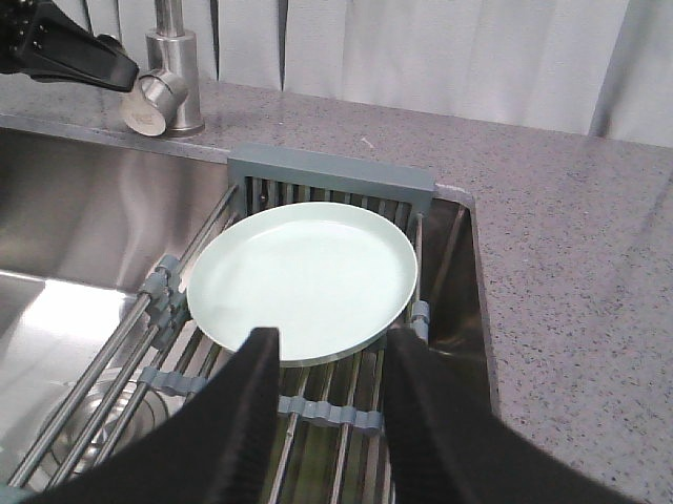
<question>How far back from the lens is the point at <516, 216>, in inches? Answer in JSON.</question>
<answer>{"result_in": 17.5}</answer>
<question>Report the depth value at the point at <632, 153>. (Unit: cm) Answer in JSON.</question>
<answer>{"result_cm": 57.1}</answer>
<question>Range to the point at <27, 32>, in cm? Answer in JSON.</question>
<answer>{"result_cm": 36.1}</answer>
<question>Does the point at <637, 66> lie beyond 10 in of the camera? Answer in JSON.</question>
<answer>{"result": true}</answer>
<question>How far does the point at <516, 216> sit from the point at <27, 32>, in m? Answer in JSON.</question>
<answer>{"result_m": 0.395}</answer>
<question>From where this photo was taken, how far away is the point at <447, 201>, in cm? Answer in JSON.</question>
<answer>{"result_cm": 48.3}</answer>
